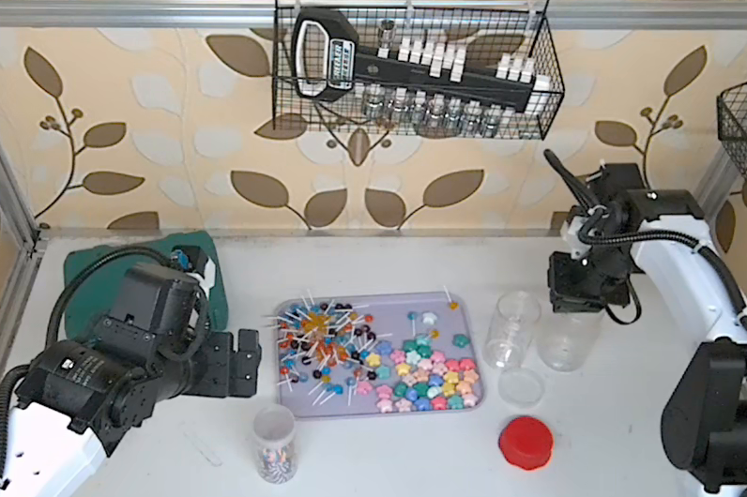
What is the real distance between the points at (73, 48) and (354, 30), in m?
0.426
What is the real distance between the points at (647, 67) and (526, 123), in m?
0.271
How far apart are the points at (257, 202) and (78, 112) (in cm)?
32.5
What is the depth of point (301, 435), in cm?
99.2
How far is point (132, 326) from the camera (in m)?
0.552
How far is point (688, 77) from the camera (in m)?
1.022
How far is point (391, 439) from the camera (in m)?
0.986
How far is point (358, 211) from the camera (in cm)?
123.2
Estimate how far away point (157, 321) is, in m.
0.561
